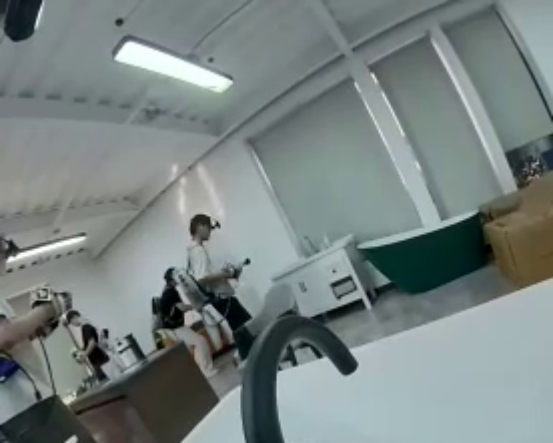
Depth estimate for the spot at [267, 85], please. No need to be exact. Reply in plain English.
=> Estimated at 12 ft.
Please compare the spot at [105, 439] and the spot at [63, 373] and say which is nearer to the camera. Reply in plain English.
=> The spot at [105, 439].
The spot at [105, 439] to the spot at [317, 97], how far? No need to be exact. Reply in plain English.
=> Around 13 ft, point to point.
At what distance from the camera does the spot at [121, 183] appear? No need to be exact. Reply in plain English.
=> Approximately 14 ft.
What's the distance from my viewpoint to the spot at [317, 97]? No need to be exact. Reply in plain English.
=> The depth is 12 ft.
